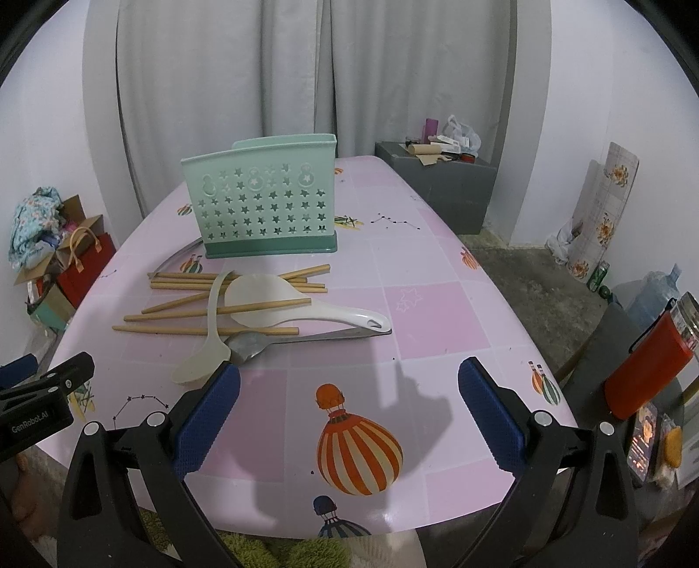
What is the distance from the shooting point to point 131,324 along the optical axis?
0.24 m

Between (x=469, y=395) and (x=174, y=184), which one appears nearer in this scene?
(x=469, y=395)

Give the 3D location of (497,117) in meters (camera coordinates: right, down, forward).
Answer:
(0.895, -1.023, 1.166)

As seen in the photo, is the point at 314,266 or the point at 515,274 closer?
the point at 314,266

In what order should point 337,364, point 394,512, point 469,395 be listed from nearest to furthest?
point 469,395 < point 394,512 < point 337,364

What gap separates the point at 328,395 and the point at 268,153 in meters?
0.24

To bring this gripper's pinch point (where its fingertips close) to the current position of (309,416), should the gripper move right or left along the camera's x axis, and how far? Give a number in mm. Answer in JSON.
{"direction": "left", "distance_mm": 29}

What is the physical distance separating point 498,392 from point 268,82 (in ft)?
4.06

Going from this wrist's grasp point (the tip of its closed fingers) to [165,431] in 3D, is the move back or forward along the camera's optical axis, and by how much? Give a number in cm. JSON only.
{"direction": "back", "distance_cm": 7.2}

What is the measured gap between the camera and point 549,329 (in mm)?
875

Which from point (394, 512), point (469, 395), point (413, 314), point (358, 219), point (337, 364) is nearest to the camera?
point (469, 395)

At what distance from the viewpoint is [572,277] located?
1128mm

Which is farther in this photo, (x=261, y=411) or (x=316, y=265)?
(x=316, y=265)

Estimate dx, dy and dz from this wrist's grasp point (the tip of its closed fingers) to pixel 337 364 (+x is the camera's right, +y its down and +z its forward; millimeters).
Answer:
(-9, 27, 95)

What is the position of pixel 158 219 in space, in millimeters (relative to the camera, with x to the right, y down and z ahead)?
(-379, -141, 434)

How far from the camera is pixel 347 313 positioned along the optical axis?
0.26 meters

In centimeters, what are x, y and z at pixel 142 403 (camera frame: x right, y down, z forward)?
(-18.5, 10.3, 17.6)

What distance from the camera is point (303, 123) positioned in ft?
3.14

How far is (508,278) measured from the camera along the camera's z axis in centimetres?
109.8

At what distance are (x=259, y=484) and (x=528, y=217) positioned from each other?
5.031 ft

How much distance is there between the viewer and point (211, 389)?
81 mm

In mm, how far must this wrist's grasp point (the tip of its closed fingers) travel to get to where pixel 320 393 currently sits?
90

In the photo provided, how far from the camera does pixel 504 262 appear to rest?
3.896ft

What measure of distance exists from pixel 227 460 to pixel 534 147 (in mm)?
1481

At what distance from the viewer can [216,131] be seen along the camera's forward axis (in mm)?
922

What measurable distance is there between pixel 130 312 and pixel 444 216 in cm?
129.4

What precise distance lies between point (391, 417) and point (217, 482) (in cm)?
14.1
